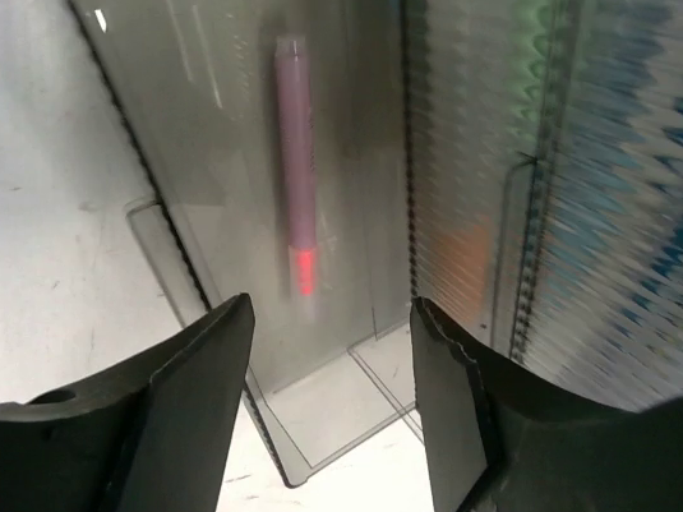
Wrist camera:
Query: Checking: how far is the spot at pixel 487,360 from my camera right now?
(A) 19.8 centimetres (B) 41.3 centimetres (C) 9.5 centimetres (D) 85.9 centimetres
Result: (C)
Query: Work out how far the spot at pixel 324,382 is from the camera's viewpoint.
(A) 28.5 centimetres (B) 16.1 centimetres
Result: (A)
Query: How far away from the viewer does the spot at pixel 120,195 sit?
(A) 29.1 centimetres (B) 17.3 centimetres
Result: (B)
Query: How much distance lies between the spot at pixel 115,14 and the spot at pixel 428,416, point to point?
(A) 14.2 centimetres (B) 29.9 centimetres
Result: (A)
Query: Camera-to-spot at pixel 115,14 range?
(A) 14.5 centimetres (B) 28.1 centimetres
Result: (A)
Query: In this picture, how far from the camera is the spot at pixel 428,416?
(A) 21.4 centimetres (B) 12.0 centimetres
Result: (B)
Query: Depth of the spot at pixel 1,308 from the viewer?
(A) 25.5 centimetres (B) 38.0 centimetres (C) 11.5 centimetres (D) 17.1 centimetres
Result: (D)
